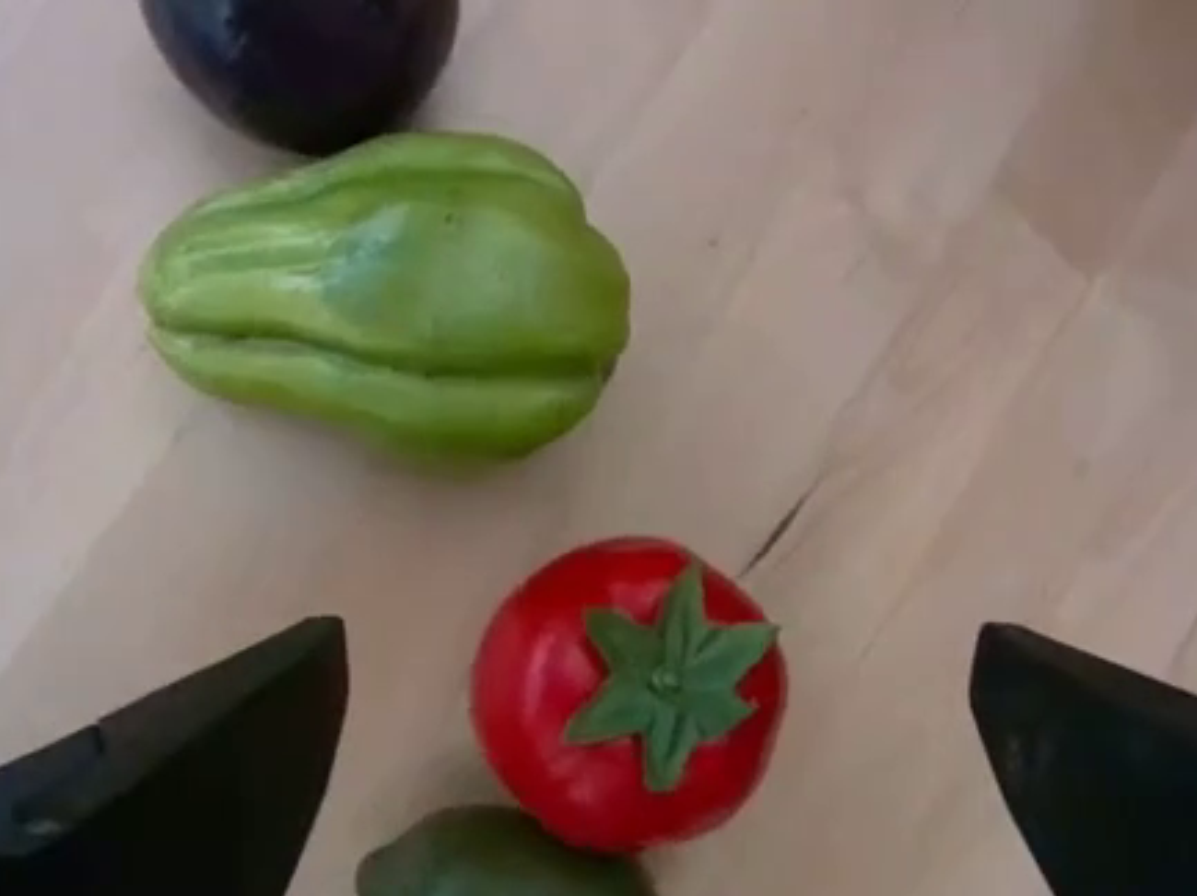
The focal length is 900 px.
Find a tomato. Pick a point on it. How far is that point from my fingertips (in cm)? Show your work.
Where the fingertips would meet: at (633, 664), depth ~ 11.0 cm
Tomato: at (626, 692), depth ~ 17.3 cm
Ahead = object depth - fingertip depth = 17.3 - 11.0 = 6.3 cm
Right of the fingertips ~ 0.5 cm
Down from the fingertips ~ 1.7 cm
Straight-line distance = sqrt(ahead**2 + right**2 + down**2) = sqrt(6.3**2 + 0.5**2 + 1.7**2) = 6.5 cm
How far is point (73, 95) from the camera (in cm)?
20.5
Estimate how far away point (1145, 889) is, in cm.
7.1
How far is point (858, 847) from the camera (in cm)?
26.1
